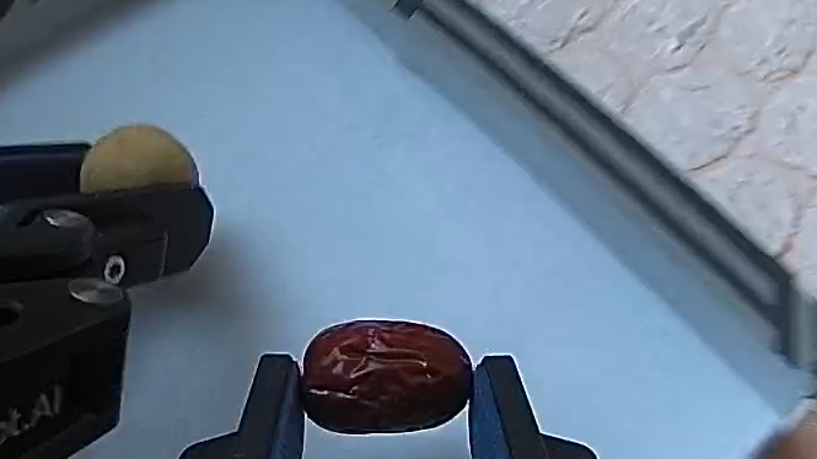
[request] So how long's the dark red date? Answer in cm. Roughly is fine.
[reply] 3
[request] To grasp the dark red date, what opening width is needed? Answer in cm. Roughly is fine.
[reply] 2
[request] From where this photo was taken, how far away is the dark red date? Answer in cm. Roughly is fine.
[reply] 11
